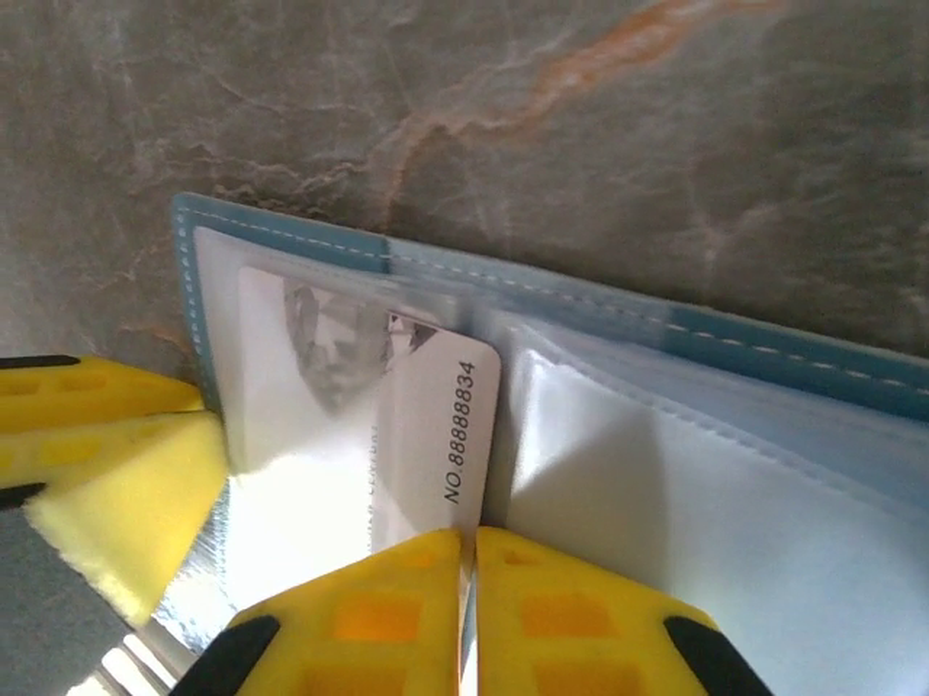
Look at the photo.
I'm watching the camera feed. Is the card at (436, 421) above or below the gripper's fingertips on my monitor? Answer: Above.
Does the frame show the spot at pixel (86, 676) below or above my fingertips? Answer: Below.
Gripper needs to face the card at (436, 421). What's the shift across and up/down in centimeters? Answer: Left 1 cm, up 2 cm.
